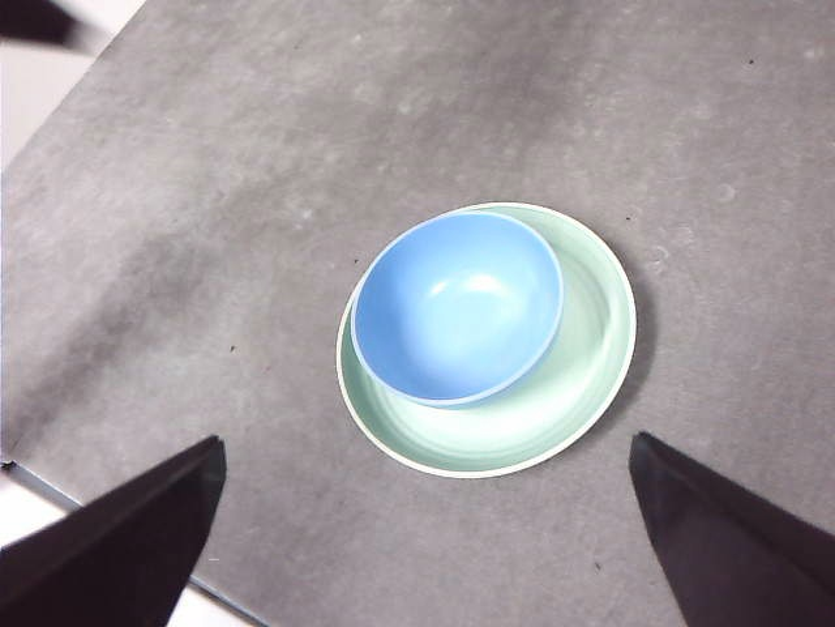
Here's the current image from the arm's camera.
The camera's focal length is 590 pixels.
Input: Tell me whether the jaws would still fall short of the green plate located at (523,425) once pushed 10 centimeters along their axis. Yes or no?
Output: yes
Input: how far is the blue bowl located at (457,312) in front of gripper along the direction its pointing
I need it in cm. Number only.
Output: 29.0
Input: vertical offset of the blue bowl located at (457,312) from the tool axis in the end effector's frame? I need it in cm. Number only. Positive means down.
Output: 8.2
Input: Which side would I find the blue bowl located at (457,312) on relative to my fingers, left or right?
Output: right
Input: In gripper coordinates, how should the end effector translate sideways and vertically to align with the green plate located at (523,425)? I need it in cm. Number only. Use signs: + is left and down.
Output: -6.0, 12.7
